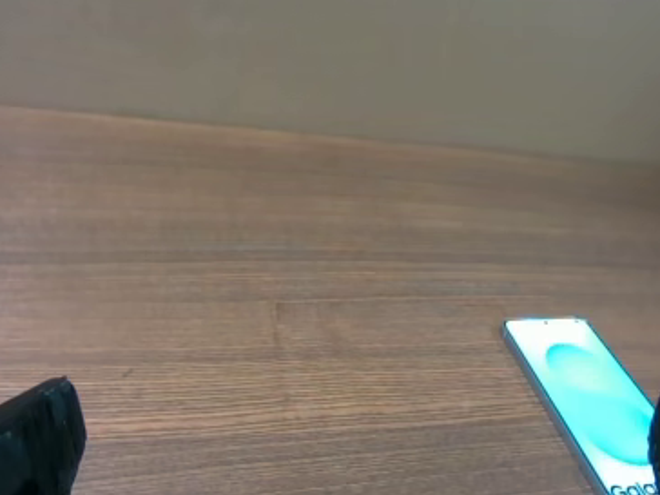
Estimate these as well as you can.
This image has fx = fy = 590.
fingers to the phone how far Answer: approximately 30.7cm
